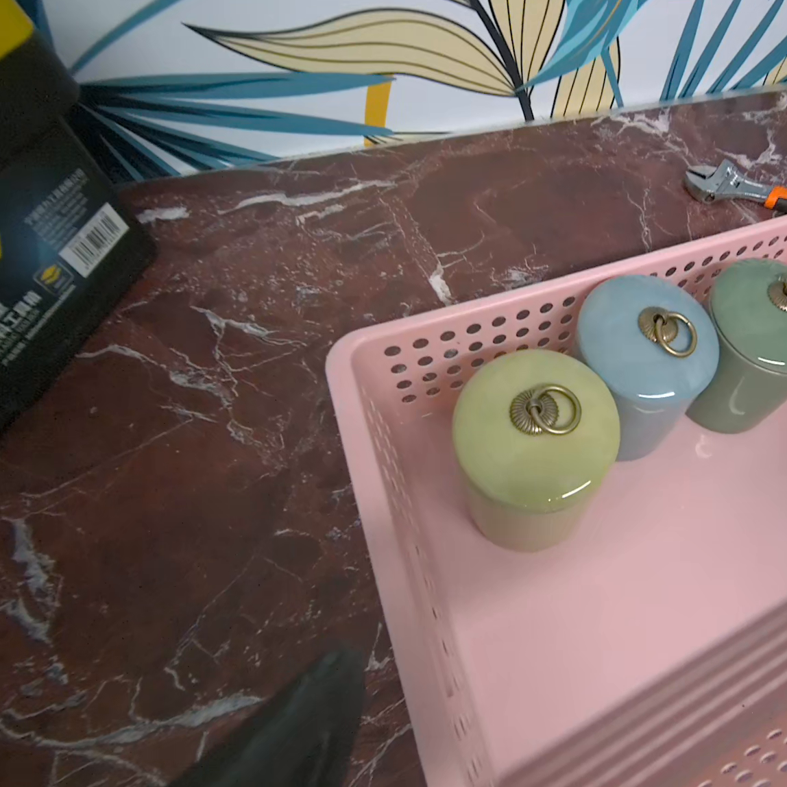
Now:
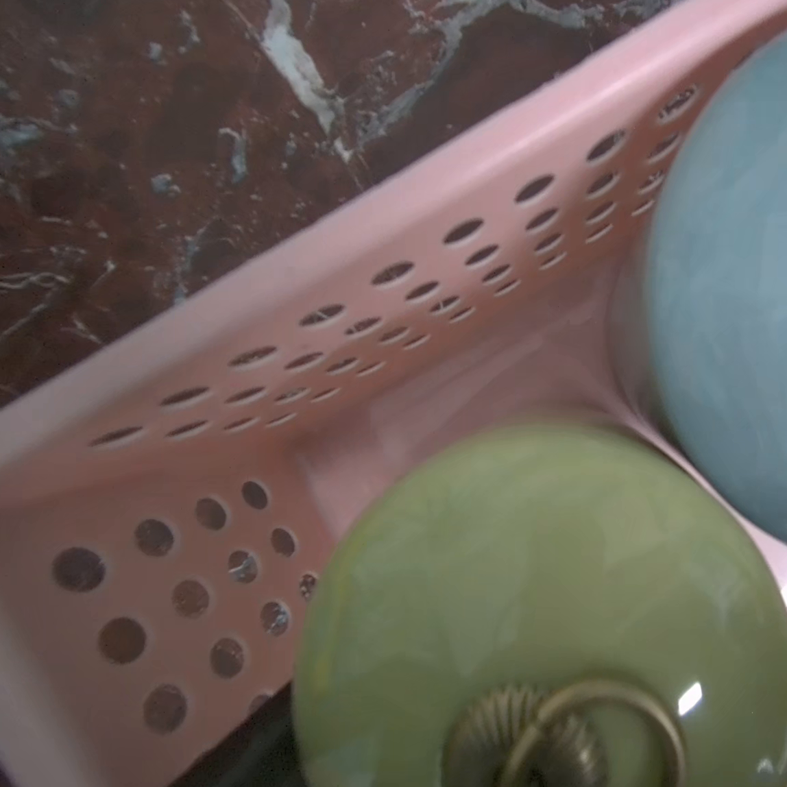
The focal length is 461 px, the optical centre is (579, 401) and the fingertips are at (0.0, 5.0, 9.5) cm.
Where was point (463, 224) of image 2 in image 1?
[497, 317]
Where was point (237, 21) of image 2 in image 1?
[420, 271]
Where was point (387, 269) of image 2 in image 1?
[471, 325]
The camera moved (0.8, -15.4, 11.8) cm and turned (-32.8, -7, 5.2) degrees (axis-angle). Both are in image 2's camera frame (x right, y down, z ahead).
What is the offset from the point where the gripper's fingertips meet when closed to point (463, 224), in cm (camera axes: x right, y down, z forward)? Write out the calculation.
Same point in image 1: (497, 317)
Lens distortion: small
Without the rotation = (497, 317) rotated by (32.8, 7, -5.2) degrees = (514, -16)
Shift in y = -16 - 224 = -240 px
Pixels from centre = -16 - 401 = -417 px
Depth = (focal length * move down - pixels from centre * move ahead) / shift = (461 * (-15.4) - (-417) * 11.8) / (-240) = (-7099.4 - (-4920.6)) / (-240) = -2178.8 / (-240) = 9.1 cm
Right of the camera: about -2.3 cm
Down from the camera: about -3.3 cm
From the fingertips = (right, down, depth) - fingertips = (-2.3, -3.3, 9.1) - (0.0, 5.0, 9.5) = (-2.3, -8.3, -0.4) cm
Would the fingertips close on that exact spot? no
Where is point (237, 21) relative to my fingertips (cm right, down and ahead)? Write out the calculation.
Same point in image 1: (420, 271)
Lens distortion: small
Without the rotation = (420, 271) rotated by (32.8, 7, -5.2) degrees = (399, -80)
Shift in x = 399 - 237 = 162 px
Pixels from centre = 399 - 579 = -180 px
Depth = (focal length * move right - pixels from centre * move ahead) / shift = (461 * 0.8 - (-180) * 11.8) / 162 = (368.8 - (-2124)) / 162 = 2492.8 / 162 = 15.4 cm
Right of the camera: about -11.5 cm
Down from the camera: about -11.9 cm
From the fingertips = (right, down, depth) - fingertips = (-11.5, -11.9, 15.4) - (0.0, 5.0, 9.5) = (-11.5, -16.9, 5.9) cm
Would the fingertips close on that exact spot? no
